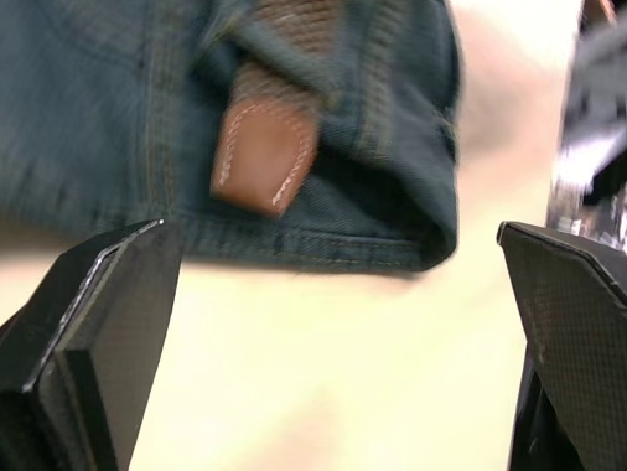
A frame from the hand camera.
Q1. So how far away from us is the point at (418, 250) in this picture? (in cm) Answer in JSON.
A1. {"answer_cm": 23.6}

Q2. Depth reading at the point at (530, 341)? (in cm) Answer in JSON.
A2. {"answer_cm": 9.2}

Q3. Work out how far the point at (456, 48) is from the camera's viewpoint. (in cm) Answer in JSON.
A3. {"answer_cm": 27.9}

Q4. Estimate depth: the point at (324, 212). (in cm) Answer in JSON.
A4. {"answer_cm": 21.0}

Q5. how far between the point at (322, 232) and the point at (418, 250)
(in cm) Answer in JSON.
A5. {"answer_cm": 5.5}

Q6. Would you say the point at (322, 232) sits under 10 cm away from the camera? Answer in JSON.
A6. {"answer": false}

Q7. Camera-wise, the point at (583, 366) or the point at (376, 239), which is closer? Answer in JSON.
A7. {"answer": "point at (583, 366)"}

